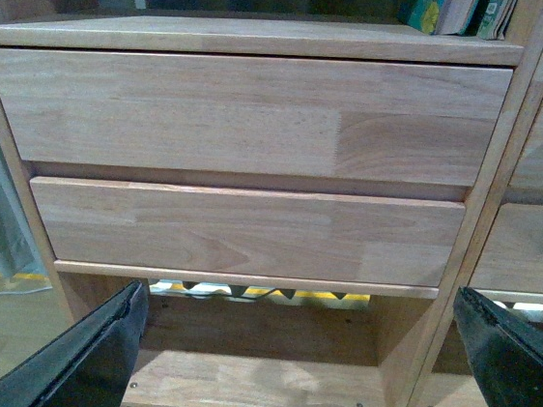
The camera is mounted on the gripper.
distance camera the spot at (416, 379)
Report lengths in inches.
25.2 inches

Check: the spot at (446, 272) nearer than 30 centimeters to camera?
no

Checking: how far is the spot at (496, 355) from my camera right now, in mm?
84 millimeters

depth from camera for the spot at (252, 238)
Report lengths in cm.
51.2 centimeters

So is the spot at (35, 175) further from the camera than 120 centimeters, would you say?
no

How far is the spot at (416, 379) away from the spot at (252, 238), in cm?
38.9 centimeters

